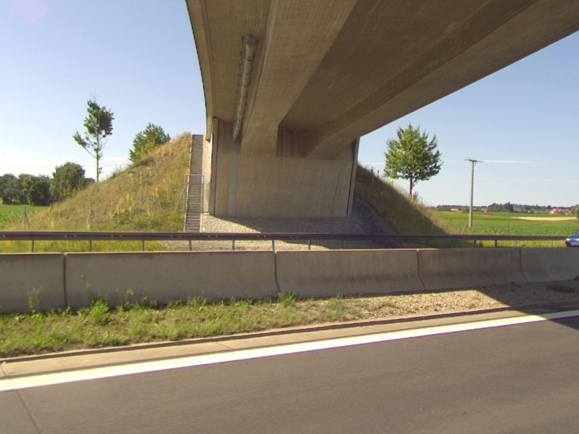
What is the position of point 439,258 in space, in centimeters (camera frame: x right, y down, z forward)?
(313, 83, 1170)

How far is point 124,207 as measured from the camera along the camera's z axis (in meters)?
30.5

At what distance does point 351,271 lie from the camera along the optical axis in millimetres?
10158

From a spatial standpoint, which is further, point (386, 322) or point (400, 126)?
point (400, 126)

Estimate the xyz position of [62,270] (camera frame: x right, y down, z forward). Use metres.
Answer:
(-3.09, 0.70, 6.98)

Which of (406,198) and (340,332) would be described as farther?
(406,198)

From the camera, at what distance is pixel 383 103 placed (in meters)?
21.4

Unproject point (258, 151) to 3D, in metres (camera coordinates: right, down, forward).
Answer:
(-1.92, -3.73, 31.77)

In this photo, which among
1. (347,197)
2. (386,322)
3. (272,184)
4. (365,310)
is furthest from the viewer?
(347,197)

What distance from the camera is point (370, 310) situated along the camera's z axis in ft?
28.7

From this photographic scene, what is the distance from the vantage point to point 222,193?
1230 inches

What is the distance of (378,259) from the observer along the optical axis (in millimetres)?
10566

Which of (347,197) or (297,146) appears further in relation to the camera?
(347,197)

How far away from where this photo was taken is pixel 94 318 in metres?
6.60

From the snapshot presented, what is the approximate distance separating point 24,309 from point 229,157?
24.7 meters

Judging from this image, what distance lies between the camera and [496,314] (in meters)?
8.95

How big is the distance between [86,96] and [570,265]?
31.0m

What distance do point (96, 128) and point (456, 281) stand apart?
3049 cm

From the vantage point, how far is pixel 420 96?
65.6ft

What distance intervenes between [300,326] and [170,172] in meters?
27.7

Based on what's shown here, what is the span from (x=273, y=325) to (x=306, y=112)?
2239 centimetres

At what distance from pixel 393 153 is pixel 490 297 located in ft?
116

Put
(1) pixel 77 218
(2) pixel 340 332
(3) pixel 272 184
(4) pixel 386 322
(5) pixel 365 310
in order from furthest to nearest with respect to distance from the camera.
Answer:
1. (3) pixel 272 184
2. (1) pixel 77 218
3. (5) pixel 365 310
4. (4) pixel 386 322
5. (2) pixel 340 332
